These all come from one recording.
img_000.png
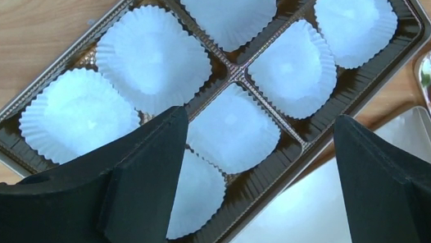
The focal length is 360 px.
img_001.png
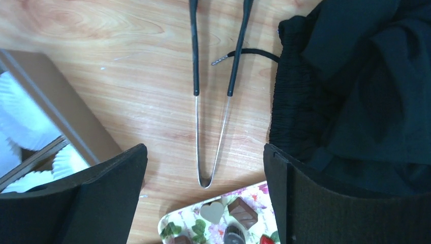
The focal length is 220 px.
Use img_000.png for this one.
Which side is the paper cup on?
Left.

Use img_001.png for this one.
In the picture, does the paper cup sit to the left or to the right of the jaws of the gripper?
Left.

